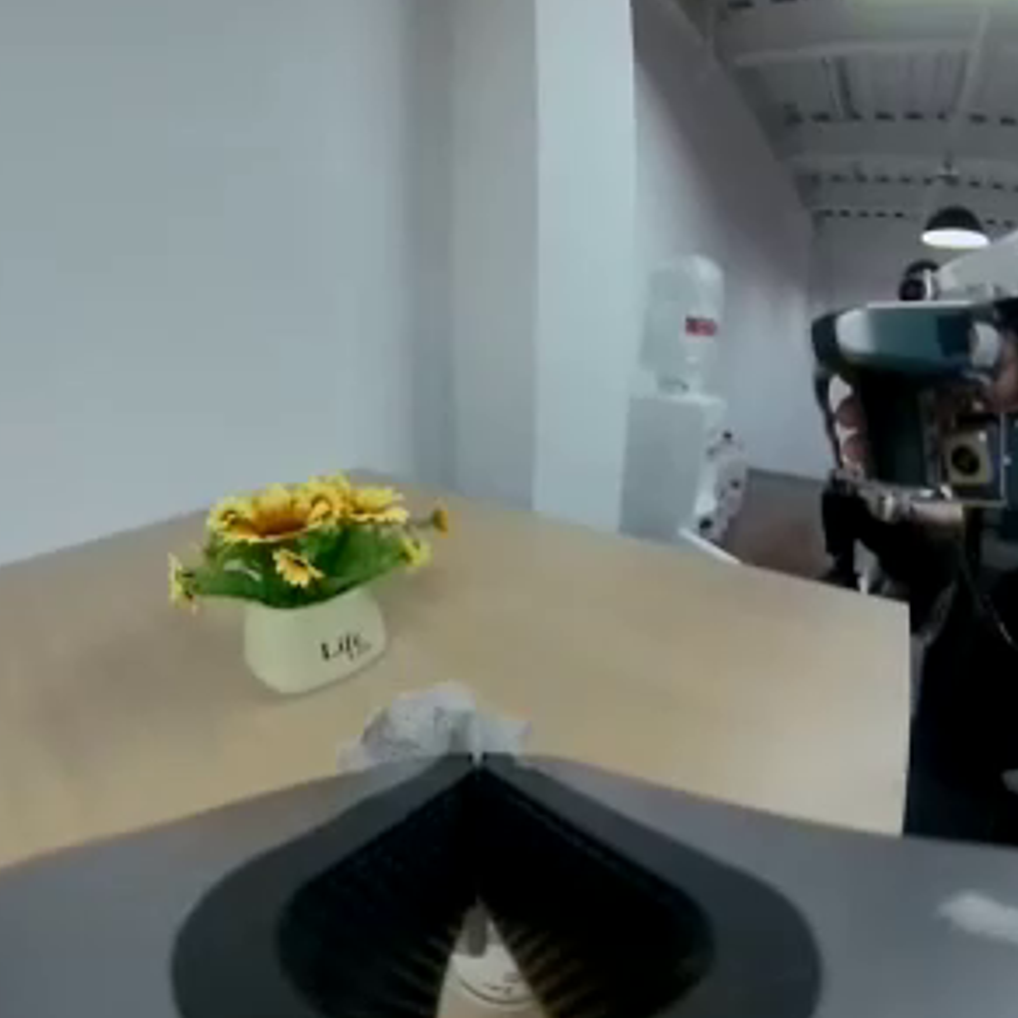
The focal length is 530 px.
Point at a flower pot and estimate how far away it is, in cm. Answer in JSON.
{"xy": [295, 652], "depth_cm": 41.8}
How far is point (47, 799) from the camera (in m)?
0.29
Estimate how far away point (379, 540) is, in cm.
46.4
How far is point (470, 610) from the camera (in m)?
0.56
